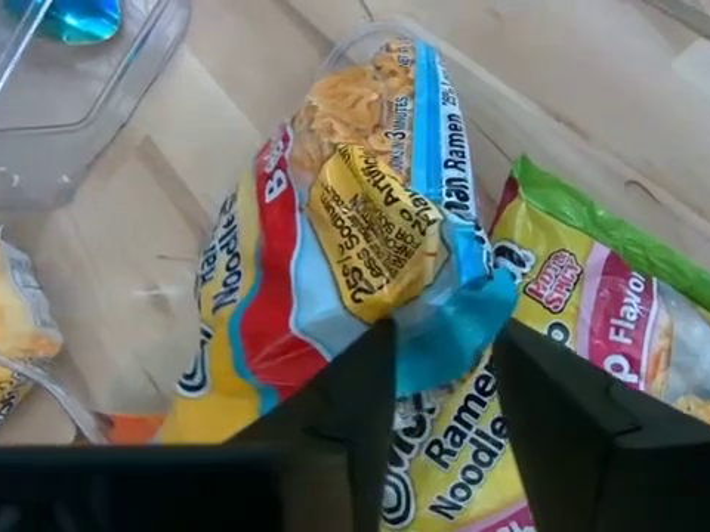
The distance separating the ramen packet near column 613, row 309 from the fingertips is 50 mm.
